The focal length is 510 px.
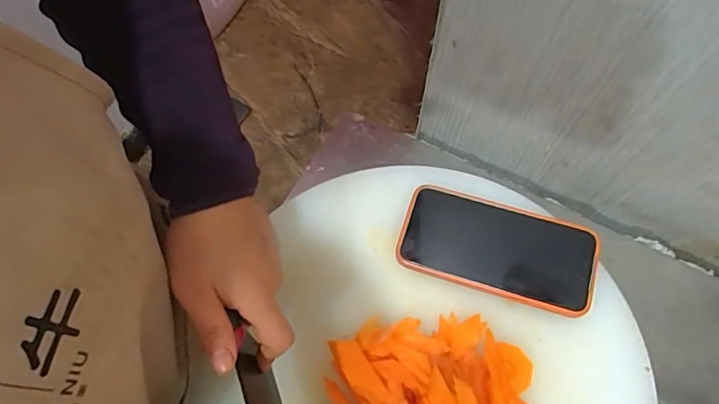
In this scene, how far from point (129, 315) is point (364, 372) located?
0.705 ft

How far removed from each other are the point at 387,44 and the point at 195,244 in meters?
1.48

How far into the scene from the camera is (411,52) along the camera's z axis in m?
1.61

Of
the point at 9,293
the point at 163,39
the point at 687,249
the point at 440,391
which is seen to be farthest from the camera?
the point at 687,249

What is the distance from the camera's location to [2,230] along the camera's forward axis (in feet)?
0.56

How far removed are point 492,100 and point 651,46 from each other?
148mm

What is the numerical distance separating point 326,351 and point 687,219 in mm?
359

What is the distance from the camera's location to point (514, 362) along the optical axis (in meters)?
0.40

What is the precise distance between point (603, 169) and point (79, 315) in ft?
1.46

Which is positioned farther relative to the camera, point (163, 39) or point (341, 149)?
point (341, 149)

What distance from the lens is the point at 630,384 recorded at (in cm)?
40.3

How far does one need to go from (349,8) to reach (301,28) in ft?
0.60

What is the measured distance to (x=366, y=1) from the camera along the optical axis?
5.607ft

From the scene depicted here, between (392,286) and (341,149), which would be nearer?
(392,286)

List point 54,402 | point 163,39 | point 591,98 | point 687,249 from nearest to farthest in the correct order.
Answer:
point 54,402, point 163,39, point 591,98, point 687,249

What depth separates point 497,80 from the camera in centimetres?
44.9

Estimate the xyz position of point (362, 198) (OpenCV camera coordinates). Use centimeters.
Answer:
(0.2, -0.4, 47.2)

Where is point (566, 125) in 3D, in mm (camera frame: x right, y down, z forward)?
(185, -68, 452)

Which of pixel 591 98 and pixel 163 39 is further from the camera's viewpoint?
pixel 591 98

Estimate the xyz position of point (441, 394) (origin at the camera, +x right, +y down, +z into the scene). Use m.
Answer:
(0.060, 0.140, 0.369)

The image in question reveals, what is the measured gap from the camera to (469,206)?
459mm

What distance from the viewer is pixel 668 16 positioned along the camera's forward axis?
1.067 ft

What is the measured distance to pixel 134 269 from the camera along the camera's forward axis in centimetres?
23.3
